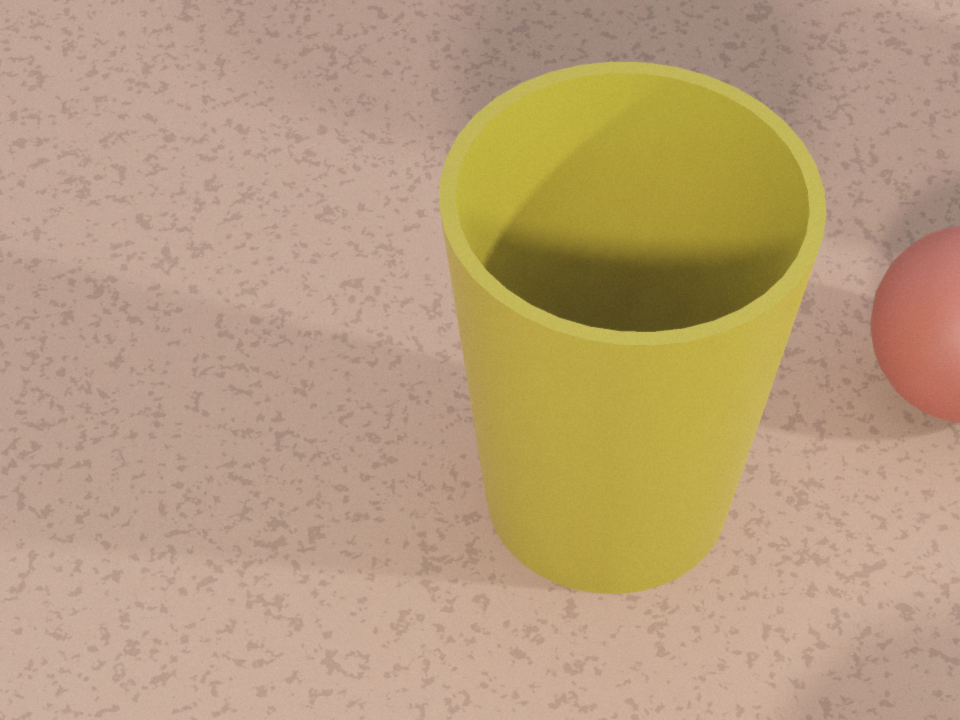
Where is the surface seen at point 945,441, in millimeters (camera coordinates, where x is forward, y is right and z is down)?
(626, 95, 17)

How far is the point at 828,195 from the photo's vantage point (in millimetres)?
669

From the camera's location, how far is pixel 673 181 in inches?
22.97

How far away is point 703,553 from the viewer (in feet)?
1.977

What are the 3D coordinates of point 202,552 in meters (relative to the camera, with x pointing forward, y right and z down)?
(0.604, -0.055, 0.038)

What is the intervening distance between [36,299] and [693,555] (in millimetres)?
152

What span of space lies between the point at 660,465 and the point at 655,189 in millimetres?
58

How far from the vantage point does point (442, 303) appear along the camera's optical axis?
2.122ft

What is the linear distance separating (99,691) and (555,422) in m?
0.105

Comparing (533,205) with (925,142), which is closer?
(533,205)

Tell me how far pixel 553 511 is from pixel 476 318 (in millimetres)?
51

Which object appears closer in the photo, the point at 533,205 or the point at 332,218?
the point at 533,205

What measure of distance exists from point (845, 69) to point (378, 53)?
0.348ft

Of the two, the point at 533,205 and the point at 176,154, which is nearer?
the point at 533,205

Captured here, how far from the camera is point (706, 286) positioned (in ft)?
1.952

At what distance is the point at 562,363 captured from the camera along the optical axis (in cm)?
53.5

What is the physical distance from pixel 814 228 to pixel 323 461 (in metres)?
0.126

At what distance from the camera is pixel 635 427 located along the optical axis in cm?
54.8

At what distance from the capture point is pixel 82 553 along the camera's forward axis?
0.603 m

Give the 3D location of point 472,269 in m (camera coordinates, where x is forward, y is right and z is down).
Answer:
(0.536, -0.001, -0.016)

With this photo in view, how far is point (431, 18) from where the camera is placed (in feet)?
2.305
